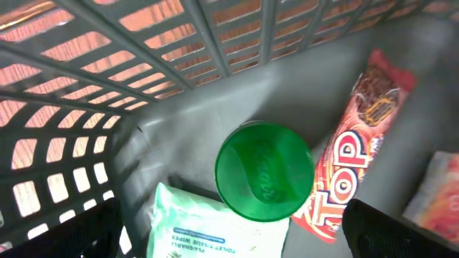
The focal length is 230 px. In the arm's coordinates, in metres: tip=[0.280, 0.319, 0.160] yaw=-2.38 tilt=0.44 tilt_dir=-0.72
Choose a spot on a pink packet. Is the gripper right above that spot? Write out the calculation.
Pink packet: at (439, 193)
Going straight down, the gripper lands at: (233, 179)
Error right in the image ≈ 0.179 m
Error up in the image ≈ -0.023 m
Image right, in the arm's axes = (cos(yaw), sin(yaw)) = (cos(-2.38), sin(-2.38)) = (-0.724, -0.690)
Image up, in the arm's axes = (-sin(yaw), cos(yaw)) = (0.690, -0.724)
Move = error right · image right + error up · image up = 0.179 · (-0.724, -0.690) + (-0.023) · (0.690, -0.724) = (-0.145, -0.107) m
New position = tip + move = (0.280, 0.319) + (-0.145, -0.107) = (0.135, 0.212) m
Distance to move = √((-0.145)² + (-0.107)²) = 0.180 m
Lined up (within 0.02 m)? 0.180 ≥ 0.02, so no
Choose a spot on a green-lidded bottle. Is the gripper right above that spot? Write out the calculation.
Green-lidded bottle: at (265, 171)
Going straight down, the gripper lands at: (233, 179)
Error right in the image ≈ 0.020 m
Error up in the image ≈ 0.005 m
Image right, in the arm's axes = (cos(yaw), sin(yaw)) = (cos(-2.38), sin(-2.38)) = (-0.724, -0.690)
Image up, in the arm's axes = (-sin(yaw), cos(yaw)) = (0.690, -0.724)
Move = error right · image right + error up · image up = 0.020 · (-0.724, -0.690) + 0.005 · (0.690, -0.724) = (-0.011, -0.017) m
New position = tip + move = (0.280, 0.319) + (-0.011, -0.017) = (0.269, 0.302) m
Distance to move = √((-0.011)² + (-0.017)²) = 0.02025 m
Lined up (within 0.02 m)? 0.02025 ≥ 0.02, so no
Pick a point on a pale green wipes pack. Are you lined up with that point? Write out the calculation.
Pale green wipes pack: at (208, 233)
Going straight down, the gripper lands at: (233, 179)
Error right in the image ≈ -0.025 m
Error up in the image ≈ -0.066 m
Image right, in the arm's axes = (cos(yaw), sin(yaw)) = (cos(-2.38), sin(-2.38)) = (-0.724, -0.690)
Image up, in the arm's axes = (-sin(yaw), cos(yaw)) = (0.690, -0.724)
Move = error right · image right + error up · image up = -0.025 · (-0.724, -0.690) + (-0.066) · (0.690, -0.724) = (-0.027, 0.065) m
New position = tip + move = (0.280, 0.319) + (-0.027, 0.065) = (0.253, 0.384) m
Distance to move = √((-0.027)² + 0.065²) = 0.070 m
Lined up (within 0.02 m)? 0.070 ≥ 0.02, so no
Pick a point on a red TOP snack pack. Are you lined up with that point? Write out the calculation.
Red TOP snack pack: at (351, 158)
Going straight down, the gripper lands at: (233, 179)
Error right in the image ≈ 0.105 m
Error up in the image ≈ 0.007 m
Image right, in the arm's axes = (cos(yaw), sin(yaw)) = (cos(-2.38), sin(-2.38)) = (-0.724, -0.690)
Image up, in the arm's axes = (-sin(yaw), cos(yaw)) = (0.690, -0.724)
Move = error right · image right + error up · image up = 0.105 · (-0.724, -0.690) + 0.007 · (0.690, -0.724) = (-0.071, -0.078) m
New position = tip + move = (0.280, 0.319) + (-0.071, -0.078) = (0.209, 0.241) m
Distance to move = √((-0.071)² + (-0.078)²) = 0.105 m
Lined up (within 0.02 m)? 0.105 ≥ 0.02, so no
